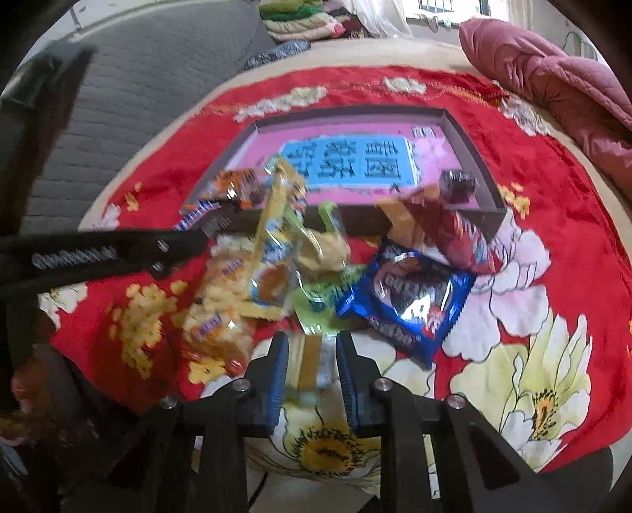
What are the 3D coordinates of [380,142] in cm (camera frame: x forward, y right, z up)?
(26.3, 8.5, 16.8)

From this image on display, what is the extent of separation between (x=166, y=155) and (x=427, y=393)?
56.2 centimetres

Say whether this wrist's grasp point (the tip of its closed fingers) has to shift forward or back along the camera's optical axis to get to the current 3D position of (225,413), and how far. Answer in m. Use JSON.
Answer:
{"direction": "back", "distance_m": 0.065}

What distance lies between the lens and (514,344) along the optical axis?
0.113 m

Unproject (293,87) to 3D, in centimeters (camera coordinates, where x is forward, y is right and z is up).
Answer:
(45.0, -4.8, 45.0)

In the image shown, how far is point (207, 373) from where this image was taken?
5.89 inches

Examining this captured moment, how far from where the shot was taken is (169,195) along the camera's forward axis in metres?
0.313

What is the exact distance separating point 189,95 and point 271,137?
718 millimetres

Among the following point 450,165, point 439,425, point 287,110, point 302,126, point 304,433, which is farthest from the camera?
point 287,110

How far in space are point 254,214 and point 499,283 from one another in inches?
8.00

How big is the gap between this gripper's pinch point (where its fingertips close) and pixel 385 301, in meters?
0.048

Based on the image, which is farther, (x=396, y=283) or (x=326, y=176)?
(x=326, y=176)

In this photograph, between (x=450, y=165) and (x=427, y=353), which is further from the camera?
(x=450, y=165)

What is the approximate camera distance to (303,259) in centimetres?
16.0

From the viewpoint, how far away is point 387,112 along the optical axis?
0.922 ft

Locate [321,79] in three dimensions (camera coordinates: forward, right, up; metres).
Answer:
(0.447, 0.019, 0.479)

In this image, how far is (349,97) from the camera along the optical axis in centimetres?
35.4

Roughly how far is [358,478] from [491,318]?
0.136m

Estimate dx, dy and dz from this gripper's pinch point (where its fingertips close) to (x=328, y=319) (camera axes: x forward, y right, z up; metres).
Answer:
(0.032, 0.009, 0.007)

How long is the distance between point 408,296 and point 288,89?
566 millimetres

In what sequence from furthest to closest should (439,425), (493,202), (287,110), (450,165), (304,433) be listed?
(287,110) > (450,165) > (493,202) > (304,433) > (439,425)

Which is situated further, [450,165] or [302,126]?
[302,126]

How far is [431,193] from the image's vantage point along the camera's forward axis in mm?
117

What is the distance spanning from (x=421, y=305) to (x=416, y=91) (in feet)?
1.493

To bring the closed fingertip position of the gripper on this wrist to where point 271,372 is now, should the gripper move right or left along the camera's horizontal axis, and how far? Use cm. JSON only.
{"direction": "left", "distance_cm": 1.7}

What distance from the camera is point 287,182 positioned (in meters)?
0.164

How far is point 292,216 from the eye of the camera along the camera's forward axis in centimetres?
16.0
